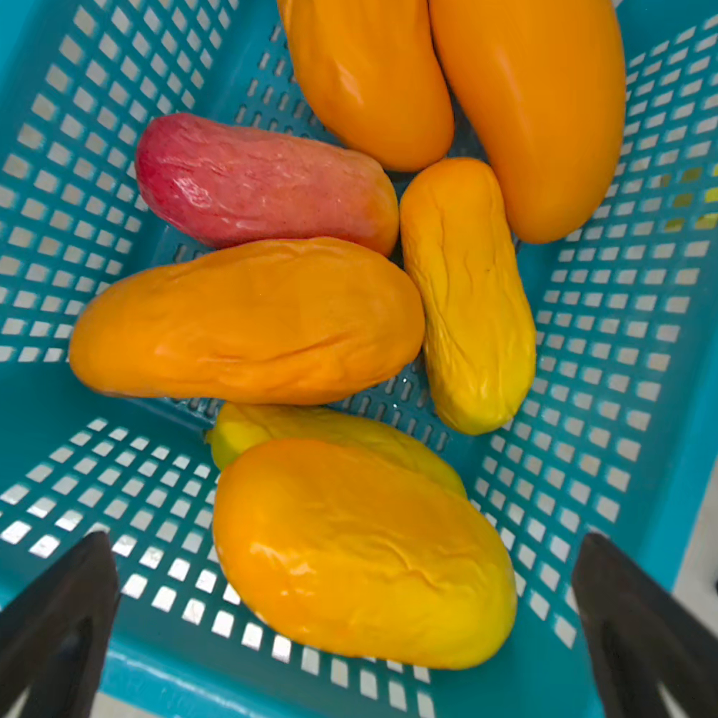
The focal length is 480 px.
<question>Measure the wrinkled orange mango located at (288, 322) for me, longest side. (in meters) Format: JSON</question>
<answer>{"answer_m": 0.140}</answer>
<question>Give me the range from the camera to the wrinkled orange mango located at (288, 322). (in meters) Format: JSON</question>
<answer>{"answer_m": 0.178}</answer>
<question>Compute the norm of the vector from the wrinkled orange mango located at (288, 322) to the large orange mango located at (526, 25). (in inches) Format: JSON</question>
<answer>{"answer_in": 5.9}</answer>
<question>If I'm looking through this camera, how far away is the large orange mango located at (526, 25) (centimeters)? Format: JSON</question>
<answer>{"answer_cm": 20.0}</answer>
